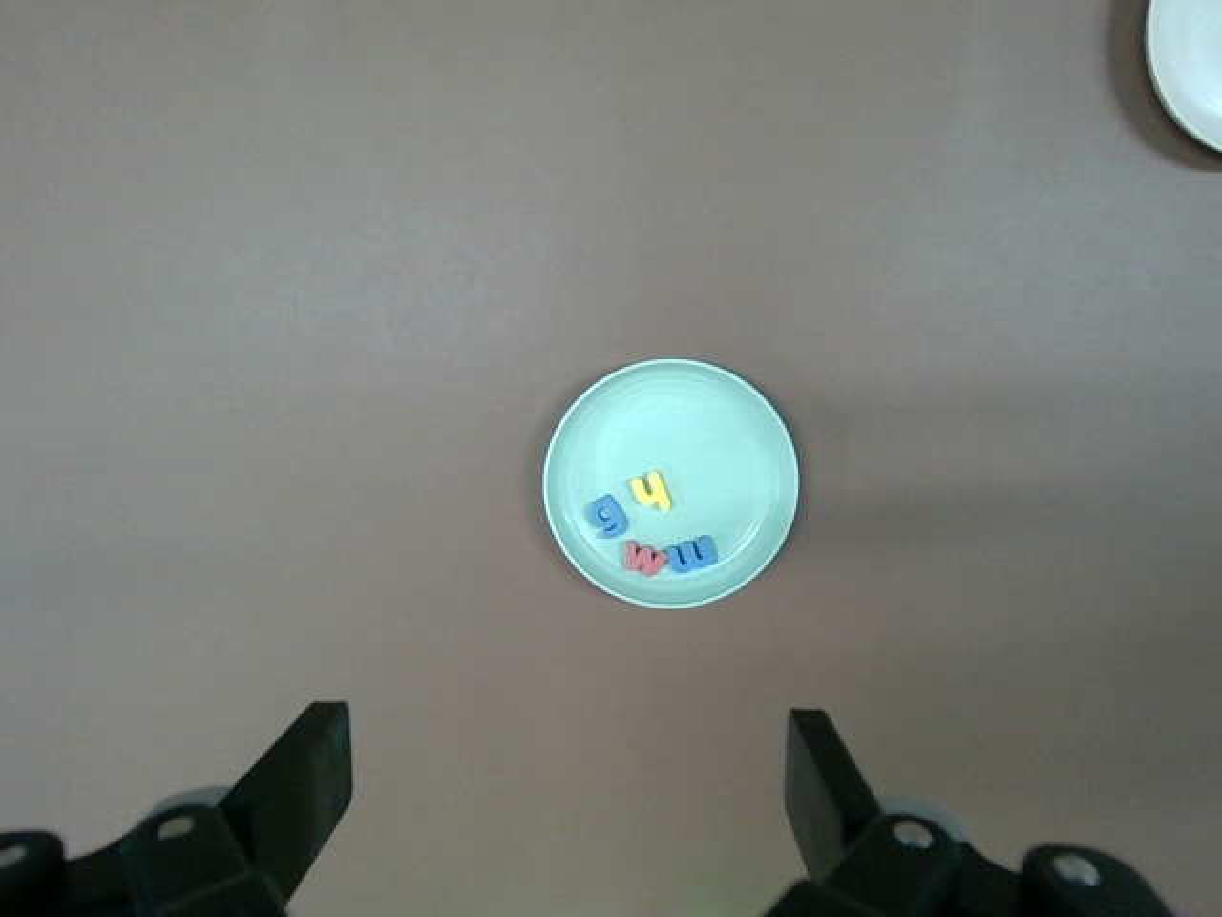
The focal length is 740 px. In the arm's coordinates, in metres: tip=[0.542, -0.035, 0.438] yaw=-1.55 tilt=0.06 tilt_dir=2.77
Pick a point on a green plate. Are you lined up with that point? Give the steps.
Green plate: at (684, 421)
Going straight down, the gripper lands at: (616, 467)
Gap right in the picture ≈ 0.055 m
Gap up in the picture ≈ 0.036 m
Picture right, in the arm's axes = (cos(yaw), sin(yaw)) = (cos(-1.55), sin(-1.55)) = (0.021, -1.000)
Picture up, in the arm's axes = (-sin(yaw), cos(yaw)) = (1.000, 0.021)
Move = gap right * picture right + gap up * picture up = 0.055 * (0.021, -1.000) + 0.036 * (1.000, 0.021) = (0.037, -0.054) m
New position = tip + move = (0.542, -0.035) + (0.037, -0.054) = (0.579, -0.089) m
Length of the move = sqrt(0.037^2 + (-0.054)^2) = 0.065 m
Lined up (within 0.02 m)? 0.065 >= 0.02, so no
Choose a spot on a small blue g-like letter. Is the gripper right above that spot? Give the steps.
Small blue g-like letter: at (608, 516)
Going straight down, the gripper lands at: (616, 467)
Gap right in the picture ≈ -0.008 m
Gap up in the picture ≈ -0.041 m
Picture right, in the arm's axes = (cos(yaw), sin(yaw)) = (cos(-1.55), sin(-1.55)) = (0.021, -1.000)
Picture up, in the arm's axes = (-sin(yaw), cos(yaw)) = (1.000, 0.021)
Move = gap right * picture right + gap up * picture up = -0.008 * (0.021, -1.000) + (-0.041) * (1.000, 0.021) = (-0.041, 0.007) m
New position = tip + move = (0.542, -0.035) + (-0.041, 0.007) = (0.501, -0.028) m
Length of the move = sqrt((-0.041)^2 + 0.007^2) = 0.042 m
Lined up (within 0.02 m)? 0.042 >= 0.02, so no
